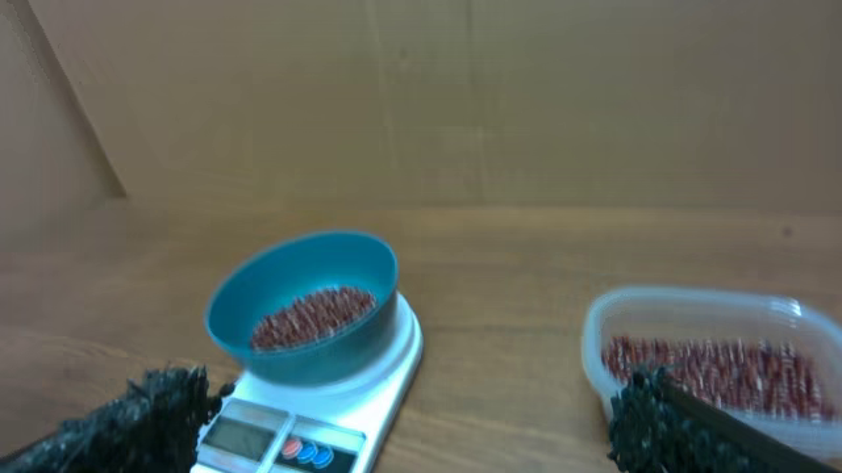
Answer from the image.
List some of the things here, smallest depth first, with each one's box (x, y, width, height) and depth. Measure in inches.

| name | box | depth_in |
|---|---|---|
| red bean | [601, 336, 236, 86] | 11.4 |
| clear plastic container | [582, 286, 260, 174] | 13.3 |
| white digital kitchen scale | [191, 294, 233, 179] | 13.3 |
| red bean | [251, 286, 125, 65] | 16.0 |
| teal plastic bowl | [205, 231, 194, 154] | 17.0 |

